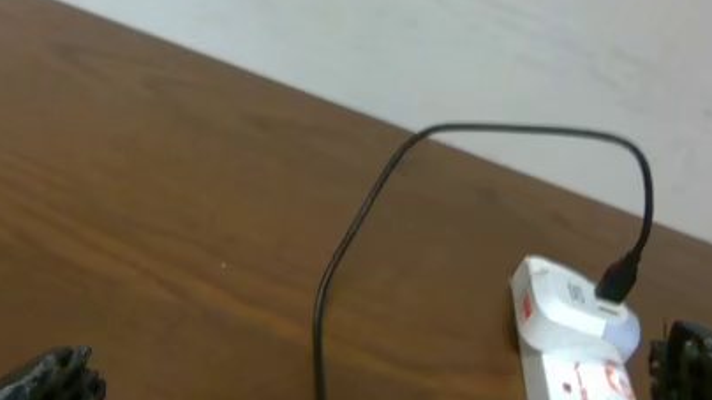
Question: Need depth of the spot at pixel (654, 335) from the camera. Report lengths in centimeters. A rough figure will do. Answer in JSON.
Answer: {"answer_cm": 43}

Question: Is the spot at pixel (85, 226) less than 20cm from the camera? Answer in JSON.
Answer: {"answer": false}

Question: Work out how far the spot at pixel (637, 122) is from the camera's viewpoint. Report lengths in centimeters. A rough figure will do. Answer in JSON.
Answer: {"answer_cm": 58}

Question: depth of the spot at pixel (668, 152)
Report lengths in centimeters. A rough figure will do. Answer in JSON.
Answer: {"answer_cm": 59}

